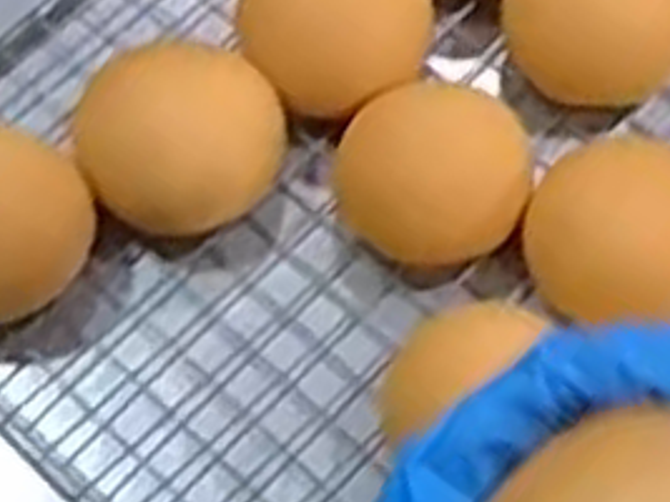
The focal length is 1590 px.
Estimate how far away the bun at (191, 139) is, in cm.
62.4
